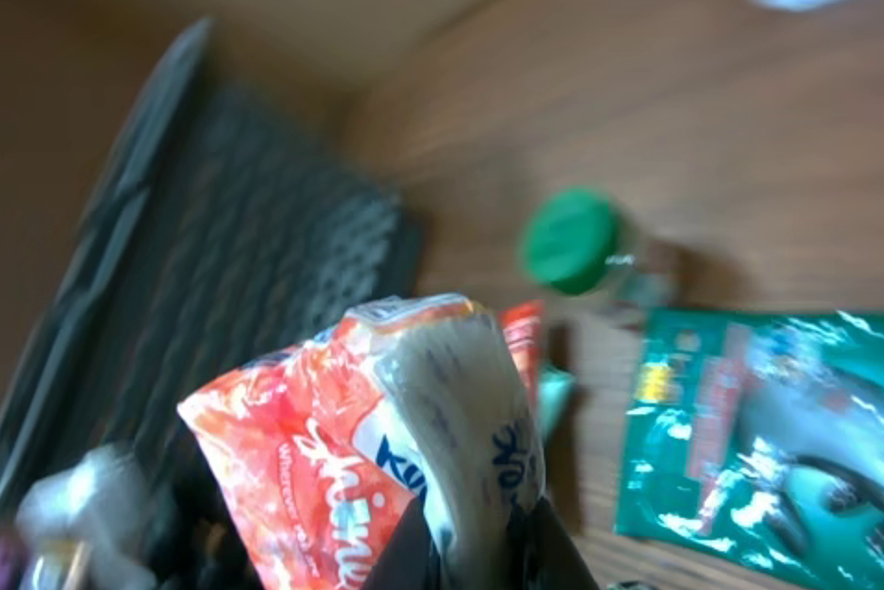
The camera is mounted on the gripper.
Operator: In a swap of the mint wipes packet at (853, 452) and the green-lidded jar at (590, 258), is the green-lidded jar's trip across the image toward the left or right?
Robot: Right.
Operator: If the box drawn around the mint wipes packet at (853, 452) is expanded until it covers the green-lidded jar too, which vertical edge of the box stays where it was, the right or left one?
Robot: Right.
